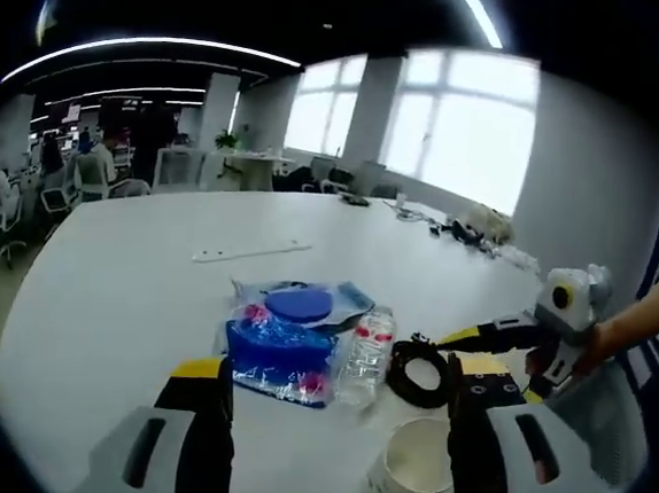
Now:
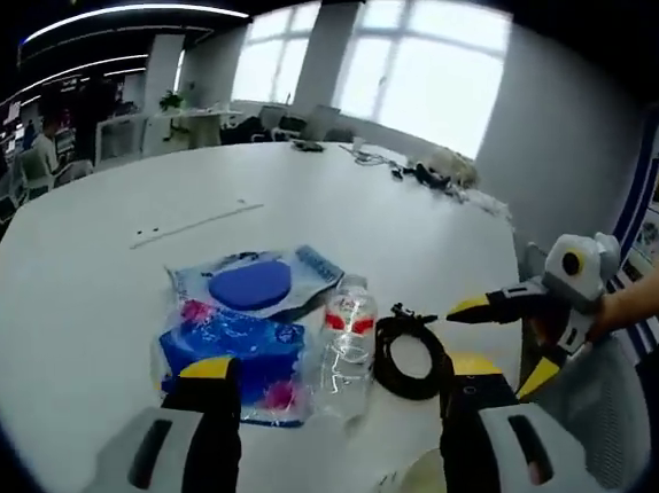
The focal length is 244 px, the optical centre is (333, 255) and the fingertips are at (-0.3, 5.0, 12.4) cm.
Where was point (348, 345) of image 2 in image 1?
[370, 350]
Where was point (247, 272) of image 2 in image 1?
[297, 295]
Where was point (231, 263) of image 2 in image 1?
[284, 287]
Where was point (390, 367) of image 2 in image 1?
[404, 379]
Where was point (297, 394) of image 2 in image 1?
[324, 384]
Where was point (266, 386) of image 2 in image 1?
[301, 373]
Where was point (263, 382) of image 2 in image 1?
[300, 369]
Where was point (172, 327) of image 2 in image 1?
[237, 318]
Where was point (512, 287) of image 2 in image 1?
[504, 319]
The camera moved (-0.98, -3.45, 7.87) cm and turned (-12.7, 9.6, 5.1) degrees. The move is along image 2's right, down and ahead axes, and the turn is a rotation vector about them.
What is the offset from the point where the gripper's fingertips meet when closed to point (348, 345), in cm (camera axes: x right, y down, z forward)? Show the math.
Same point in image 1: (370, 350)
Lens distortion: small
Corrected for the turn = (370, 350) rotated by (12.7, -9.6, -5.1) degrees = (333, 289)
Shift in y = 289 - 345 = -56 px
Pixels from centre = 289 - 255 = 34 px
Depth = (focal length × move down - pixels from centre × move ahead) / shift = (244 × (-3.45) - 34 × 7.87) / (-56) = (-841.8 - 267.58) / (-56) = -1109.38 / (-56) = 19.8 cm
Right of the camera ≈ 1.3 cm
Down from the camera ≈ 7.7 cm
Offset = (right, down, depth) - fingertips = (1.3, 7.7, 19.8) - (-0.3, 5.0, 12.4) = (1.6, 2.7, 7.4) cm
Would closing now pinch that exact spot? no
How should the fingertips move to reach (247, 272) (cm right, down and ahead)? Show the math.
Same point in image 1: (297, 295)
Lens distortion: small
Corrected for the turn = (297, 295) rotated by (12.7, -9.6, -5.1) degrees = (256, 246)
Shift in y = 246 - 272 = -26 px
Pixels from centre = 246 - 255 = -9 px
Depth = (focal length × move down - pixels from centre × move ahead) / shift = (244 × (-3.45) - (-9) × 7.87) / (-26) = (-841.8 - (-70.83)) / (-26) = -770.97 / (-26) = 29.7 cm
Right of the camera ≈ -11.0 cm
Down from the camera ≈ 2.2 cm
Offset = (right, down, depth) - fingertips = (-11.0, 2.2, 29.7) - (-0.3, 5.0, 12.4) = (-10.7, -2.8, 17.3) cm
Would closing now pinch that exact spot? no
